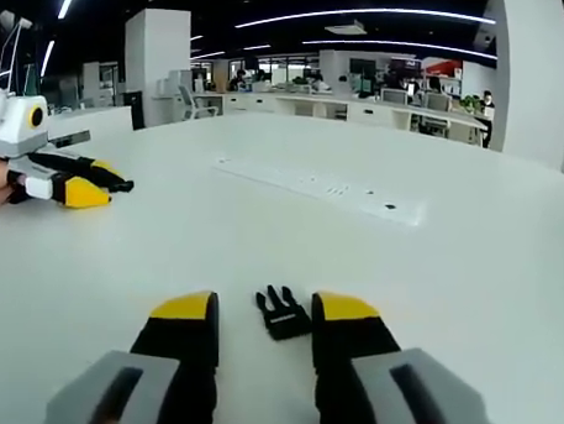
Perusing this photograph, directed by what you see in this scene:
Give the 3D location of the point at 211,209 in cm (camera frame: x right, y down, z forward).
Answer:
(-7.0, -0.2, 25.3)

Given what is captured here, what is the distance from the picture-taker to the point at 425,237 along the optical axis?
0.210 meters

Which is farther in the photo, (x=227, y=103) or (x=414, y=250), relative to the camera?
(x=227, y=103)

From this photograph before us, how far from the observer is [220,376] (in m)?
0.100

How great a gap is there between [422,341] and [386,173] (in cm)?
30.4

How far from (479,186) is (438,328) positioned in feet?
1.111

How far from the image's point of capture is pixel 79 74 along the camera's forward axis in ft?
11.873

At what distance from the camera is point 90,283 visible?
13.8 centimetres

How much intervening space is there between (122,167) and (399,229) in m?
0.405

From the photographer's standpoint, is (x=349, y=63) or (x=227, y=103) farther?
(x=349, y=63)

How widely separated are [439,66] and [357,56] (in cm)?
182.9

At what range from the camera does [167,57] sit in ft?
12.775

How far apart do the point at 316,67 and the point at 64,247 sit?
535.9cm

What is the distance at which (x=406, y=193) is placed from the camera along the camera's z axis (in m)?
0.305

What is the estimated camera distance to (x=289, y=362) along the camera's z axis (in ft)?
0.360

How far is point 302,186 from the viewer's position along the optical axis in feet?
1.039

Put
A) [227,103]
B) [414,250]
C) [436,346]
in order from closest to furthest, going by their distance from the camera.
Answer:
[436,346], [414,250], [227,103]

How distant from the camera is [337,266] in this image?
179 millimetres

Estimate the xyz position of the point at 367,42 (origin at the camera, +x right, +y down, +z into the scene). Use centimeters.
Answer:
(184.1, -342.0, 435.7)

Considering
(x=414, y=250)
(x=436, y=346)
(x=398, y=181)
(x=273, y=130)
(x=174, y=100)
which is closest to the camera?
(x=436, y=346)

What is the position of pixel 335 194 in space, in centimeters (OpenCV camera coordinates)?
(6.1, -1.9, 29.6)

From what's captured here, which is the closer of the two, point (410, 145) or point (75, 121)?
point (410, 145)

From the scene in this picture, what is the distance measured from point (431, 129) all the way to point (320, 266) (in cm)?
382.5
